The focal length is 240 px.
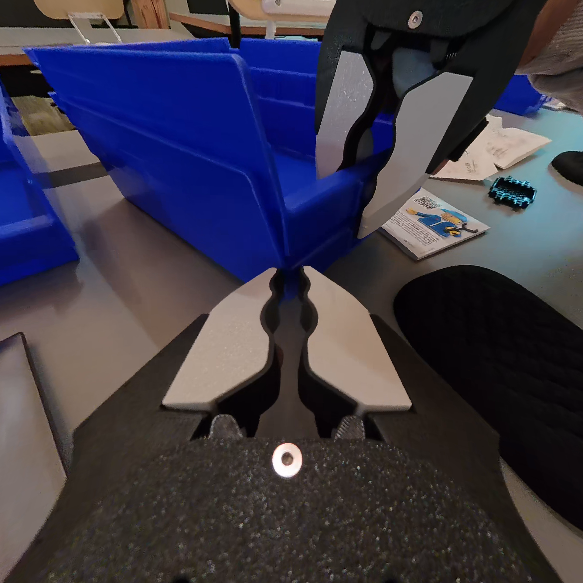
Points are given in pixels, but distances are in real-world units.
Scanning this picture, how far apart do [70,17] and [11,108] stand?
1.47 m

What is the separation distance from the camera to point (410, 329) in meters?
0.19

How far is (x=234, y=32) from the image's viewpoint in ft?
4.06

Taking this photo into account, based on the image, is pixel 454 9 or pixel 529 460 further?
pixel 529 460

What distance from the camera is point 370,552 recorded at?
38 millimetres

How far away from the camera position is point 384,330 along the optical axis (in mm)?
88

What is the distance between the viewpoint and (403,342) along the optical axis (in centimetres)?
8.3

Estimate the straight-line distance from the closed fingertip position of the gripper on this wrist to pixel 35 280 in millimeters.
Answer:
231

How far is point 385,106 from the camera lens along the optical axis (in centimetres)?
16.8

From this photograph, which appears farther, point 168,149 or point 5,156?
point 5,156

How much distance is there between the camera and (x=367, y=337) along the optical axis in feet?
0.28

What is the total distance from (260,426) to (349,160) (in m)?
0.18

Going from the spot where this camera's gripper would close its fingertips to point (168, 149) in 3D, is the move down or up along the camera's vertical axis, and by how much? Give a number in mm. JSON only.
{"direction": "up", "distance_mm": 71}

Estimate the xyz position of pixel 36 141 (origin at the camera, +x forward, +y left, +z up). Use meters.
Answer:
(0.385, 0.401, 0.235)

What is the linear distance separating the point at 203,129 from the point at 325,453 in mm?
129

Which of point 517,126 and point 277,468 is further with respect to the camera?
point 517,126

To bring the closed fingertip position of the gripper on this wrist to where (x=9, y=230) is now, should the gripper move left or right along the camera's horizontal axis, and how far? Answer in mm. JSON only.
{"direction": "left", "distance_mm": 202}

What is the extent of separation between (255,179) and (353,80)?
0.09 meters

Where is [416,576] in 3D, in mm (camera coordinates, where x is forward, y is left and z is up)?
(36, -19, -42)

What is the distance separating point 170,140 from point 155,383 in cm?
13.2

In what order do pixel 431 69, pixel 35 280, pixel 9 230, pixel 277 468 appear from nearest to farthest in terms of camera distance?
pixel 277 468
pixel 431 69
pixel 9 230
pixel 35 280

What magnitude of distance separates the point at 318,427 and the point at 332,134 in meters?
0.18

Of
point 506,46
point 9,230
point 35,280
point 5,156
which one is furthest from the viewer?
point 5,156

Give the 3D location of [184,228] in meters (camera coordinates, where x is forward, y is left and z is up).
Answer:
(0.210, 0.092, 0.054)

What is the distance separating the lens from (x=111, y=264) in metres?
0.23

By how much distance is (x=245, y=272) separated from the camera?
0.18 m

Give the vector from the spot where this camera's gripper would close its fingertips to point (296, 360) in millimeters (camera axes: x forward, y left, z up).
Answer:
(36, -5, -60)
